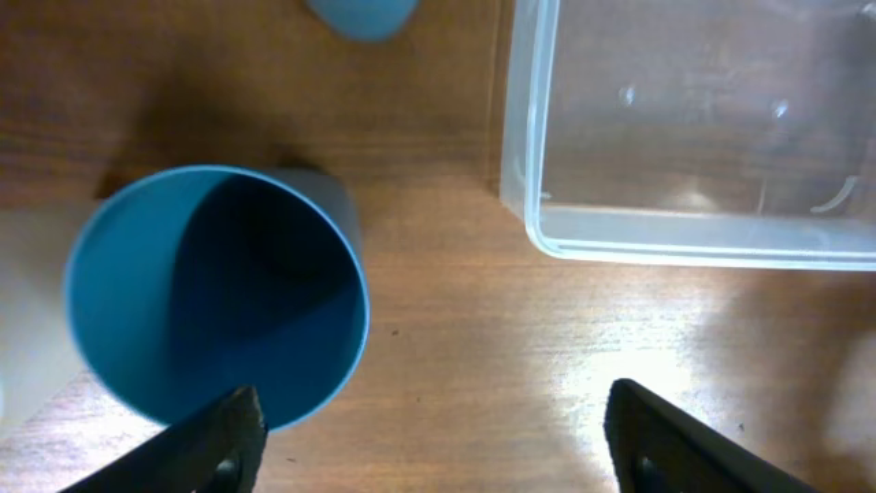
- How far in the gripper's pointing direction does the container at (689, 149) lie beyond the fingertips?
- approx. 25.0 cm
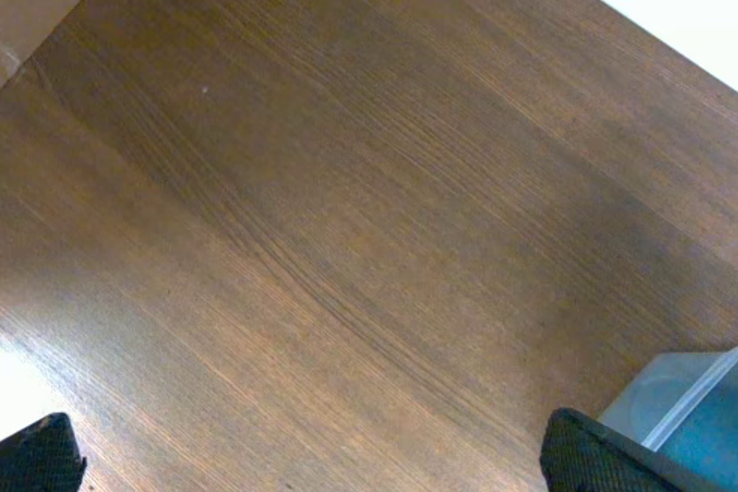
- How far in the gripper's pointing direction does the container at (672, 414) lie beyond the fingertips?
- approx. 16.9 cm
